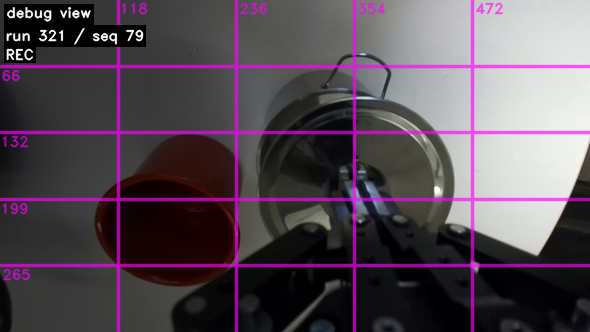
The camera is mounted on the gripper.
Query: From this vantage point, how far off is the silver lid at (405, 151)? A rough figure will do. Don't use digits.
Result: eighteen centimetres
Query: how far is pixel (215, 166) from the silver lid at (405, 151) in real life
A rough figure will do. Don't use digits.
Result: thirteen centimetres
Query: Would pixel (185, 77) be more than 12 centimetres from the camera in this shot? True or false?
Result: true
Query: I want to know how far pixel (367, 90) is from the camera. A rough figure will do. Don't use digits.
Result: twenty-five centimetres
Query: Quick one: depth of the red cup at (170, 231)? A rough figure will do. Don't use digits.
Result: twenty-eight centimetres
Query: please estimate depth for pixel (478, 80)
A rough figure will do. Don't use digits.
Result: twenty-five centimetres
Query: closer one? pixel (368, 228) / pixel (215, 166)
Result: pixel (368, 228)
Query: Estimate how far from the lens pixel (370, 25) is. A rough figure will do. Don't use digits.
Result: twenty-four centimetres
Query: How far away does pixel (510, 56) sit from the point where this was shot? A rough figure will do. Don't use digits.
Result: twenty-five centimetres
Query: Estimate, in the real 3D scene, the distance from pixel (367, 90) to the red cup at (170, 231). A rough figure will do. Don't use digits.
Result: nineteen centimetres
